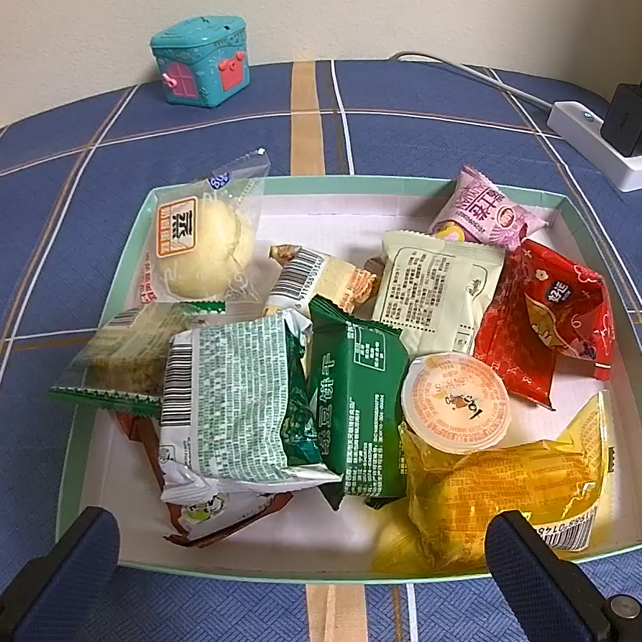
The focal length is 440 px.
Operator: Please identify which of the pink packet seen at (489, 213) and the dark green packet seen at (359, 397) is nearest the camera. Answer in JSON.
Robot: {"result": "dark green packet"}
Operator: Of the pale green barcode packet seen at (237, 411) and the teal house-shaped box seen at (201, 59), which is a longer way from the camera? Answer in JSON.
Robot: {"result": "teal house-shaped box"}
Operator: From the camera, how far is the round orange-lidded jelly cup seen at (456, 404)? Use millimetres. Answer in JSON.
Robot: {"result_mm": 172}
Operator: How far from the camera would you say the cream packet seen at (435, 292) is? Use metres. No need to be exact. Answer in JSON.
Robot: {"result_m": 0.20}
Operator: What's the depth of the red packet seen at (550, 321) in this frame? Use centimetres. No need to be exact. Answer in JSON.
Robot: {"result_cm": 20}
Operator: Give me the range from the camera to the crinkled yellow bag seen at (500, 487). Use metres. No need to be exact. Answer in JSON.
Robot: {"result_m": 0.15}
